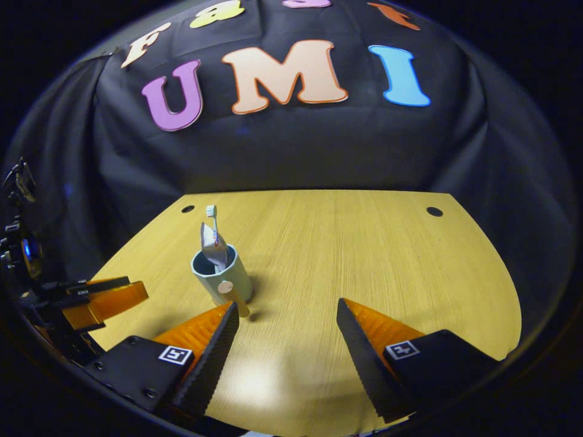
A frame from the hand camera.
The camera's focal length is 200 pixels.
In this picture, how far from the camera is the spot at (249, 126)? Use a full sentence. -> The spot at (249, 126) sits 55.9 centimeters from the camera.
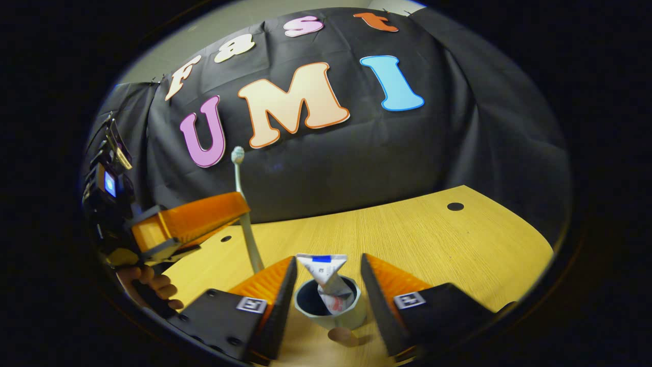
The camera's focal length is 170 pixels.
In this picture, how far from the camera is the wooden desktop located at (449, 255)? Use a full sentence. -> The wooden desktop located at (449, 255) sits 20.1 centimeters from the camera.
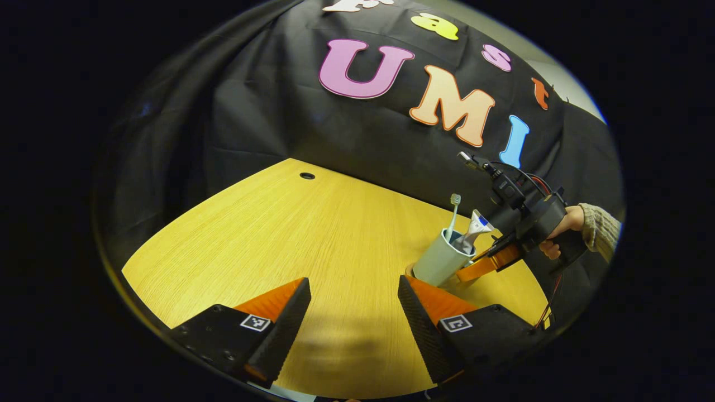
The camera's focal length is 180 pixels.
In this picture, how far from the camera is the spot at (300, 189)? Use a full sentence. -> The spot at (300, 189) sits 48.1 centimeters from the camera.
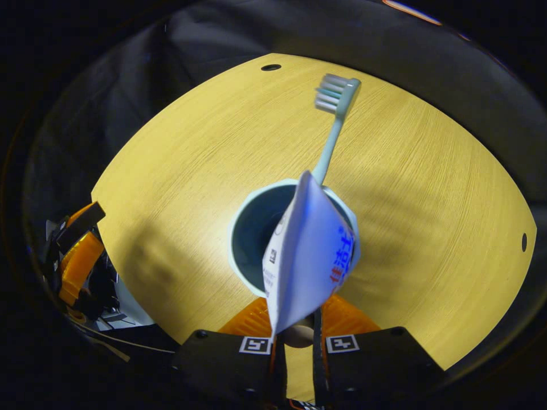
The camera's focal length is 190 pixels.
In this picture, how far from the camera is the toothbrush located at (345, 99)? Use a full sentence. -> The toothbrush located at (345, 99) sits 8.2 centimeters from the camera.
